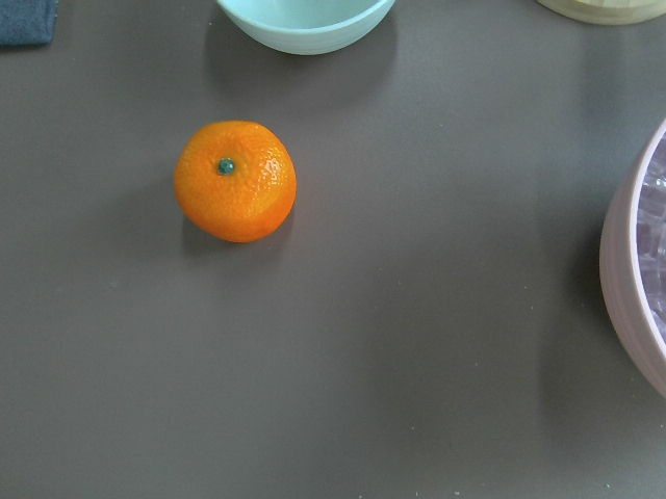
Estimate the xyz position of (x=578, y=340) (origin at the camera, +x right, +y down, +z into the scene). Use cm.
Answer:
(14.8, 5.6, 29.1)

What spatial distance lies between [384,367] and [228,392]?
0.319 feet

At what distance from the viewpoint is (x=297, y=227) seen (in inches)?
12.43

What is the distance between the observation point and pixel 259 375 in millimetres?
298

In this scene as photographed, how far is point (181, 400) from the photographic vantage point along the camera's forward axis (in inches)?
11.69

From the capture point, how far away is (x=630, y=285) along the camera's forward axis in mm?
204

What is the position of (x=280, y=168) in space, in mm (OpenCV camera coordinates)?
(-31, -45, 276)

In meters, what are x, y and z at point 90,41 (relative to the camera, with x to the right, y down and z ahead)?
(-0.180, -0.153, 0.354)

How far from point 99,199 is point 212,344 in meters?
0.128

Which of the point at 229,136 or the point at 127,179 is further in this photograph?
the point at 127,179

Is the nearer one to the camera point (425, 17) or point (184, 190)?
point (184, 190)

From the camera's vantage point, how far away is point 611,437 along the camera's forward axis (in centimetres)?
27.9

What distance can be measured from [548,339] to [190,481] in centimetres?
23.2

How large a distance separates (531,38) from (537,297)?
0.594ft

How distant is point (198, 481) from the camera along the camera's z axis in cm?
28.6

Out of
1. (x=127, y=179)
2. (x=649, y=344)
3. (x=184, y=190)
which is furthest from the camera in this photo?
(x=127, y=179)

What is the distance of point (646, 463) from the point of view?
0.275 m

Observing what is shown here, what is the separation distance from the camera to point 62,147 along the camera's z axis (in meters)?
0.337

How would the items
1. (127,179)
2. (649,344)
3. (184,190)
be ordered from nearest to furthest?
(649,344) → (184,190) → (127,179)

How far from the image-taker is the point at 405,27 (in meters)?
0.342

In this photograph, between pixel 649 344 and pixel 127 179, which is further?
pixel 127 179

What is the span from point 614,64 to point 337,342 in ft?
0.871

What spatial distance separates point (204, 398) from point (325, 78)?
0.748 feet
